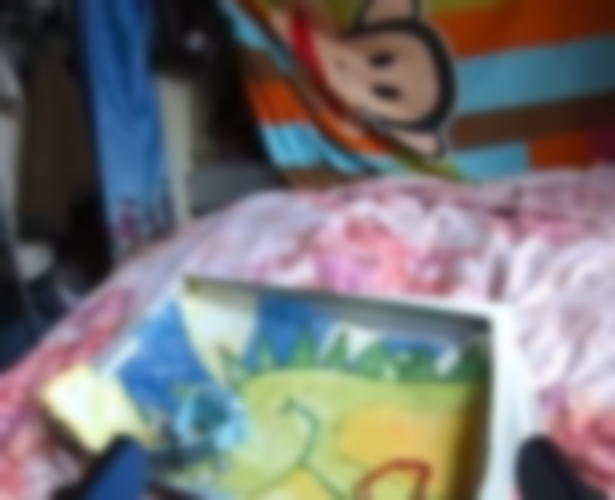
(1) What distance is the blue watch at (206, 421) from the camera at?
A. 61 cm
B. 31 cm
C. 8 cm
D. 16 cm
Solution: B. 31 cm
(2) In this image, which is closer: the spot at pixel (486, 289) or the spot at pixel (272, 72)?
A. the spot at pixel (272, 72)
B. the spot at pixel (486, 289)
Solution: B. the spot at pixel (486, 289)
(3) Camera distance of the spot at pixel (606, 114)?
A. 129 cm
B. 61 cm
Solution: A. 129 cm
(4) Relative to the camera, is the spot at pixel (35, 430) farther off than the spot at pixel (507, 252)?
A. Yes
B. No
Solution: B. No
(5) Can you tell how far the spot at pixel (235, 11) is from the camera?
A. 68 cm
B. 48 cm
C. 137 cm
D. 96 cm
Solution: C. 137 cm
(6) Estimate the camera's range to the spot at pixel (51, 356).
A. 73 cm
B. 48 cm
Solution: B. 48 cm
